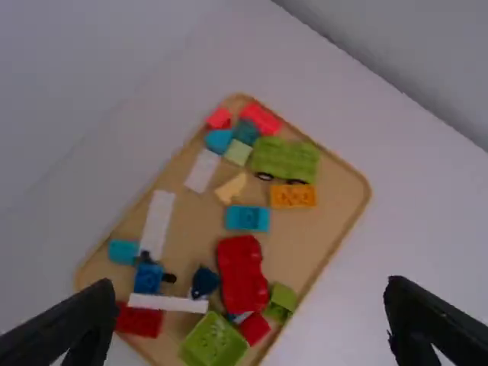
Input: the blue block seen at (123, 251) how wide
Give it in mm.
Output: 38 millimeters
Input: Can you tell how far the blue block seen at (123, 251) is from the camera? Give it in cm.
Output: 39.1 centimeters
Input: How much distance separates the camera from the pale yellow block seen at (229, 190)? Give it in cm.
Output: 40.9 centimeters
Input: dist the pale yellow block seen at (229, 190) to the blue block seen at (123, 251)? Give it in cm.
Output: 16.2 centimeters
